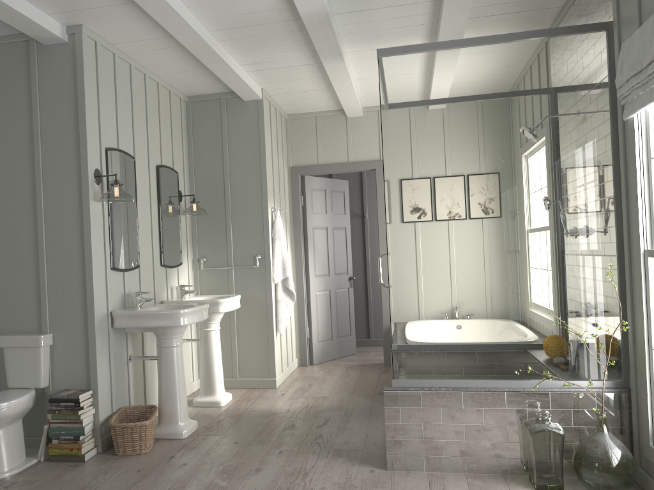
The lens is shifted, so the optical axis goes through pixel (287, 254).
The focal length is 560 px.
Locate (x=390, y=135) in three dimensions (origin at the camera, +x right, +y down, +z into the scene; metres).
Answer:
(0.58, -0.66, 3.17)

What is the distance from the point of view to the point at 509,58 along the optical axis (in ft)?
9.96

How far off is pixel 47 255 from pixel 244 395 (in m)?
2.16

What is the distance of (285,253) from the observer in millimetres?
5328

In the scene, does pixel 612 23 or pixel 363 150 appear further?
pixel 363 150

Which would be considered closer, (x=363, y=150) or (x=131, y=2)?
(x=131, y=2)

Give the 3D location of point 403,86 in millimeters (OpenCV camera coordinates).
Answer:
(651, -936, 3152)

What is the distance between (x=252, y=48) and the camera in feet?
13.8

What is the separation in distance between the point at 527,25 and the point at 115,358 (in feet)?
12.2

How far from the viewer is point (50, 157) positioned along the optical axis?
3.72 metres

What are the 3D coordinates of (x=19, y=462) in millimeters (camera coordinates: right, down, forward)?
(-1644, 1279, 3460)

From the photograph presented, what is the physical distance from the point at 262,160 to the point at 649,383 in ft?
11.6

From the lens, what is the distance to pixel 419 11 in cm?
369

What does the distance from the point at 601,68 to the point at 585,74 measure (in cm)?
8

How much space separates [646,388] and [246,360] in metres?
3.37

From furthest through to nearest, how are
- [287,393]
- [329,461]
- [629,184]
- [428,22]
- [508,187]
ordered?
[287,393] → [428,22] → [329,461] → [508,187] → [629,184]

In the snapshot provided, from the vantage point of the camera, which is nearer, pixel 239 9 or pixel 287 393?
pixel 239 9

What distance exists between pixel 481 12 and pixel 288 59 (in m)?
1.48

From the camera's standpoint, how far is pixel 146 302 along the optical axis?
13.2 feet

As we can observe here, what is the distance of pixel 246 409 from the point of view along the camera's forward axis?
453 centimetres

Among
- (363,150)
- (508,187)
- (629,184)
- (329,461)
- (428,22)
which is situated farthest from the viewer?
(363,150)

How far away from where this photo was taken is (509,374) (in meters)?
3.04

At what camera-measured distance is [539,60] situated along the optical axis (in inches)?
118
